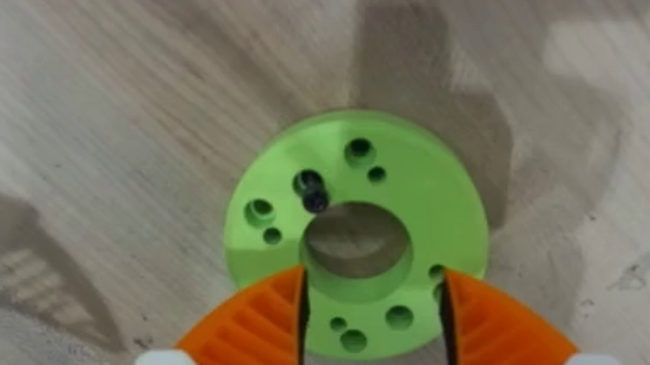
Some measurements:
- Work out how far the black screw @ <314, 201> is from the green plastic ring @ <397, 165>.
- 2.8 cm.
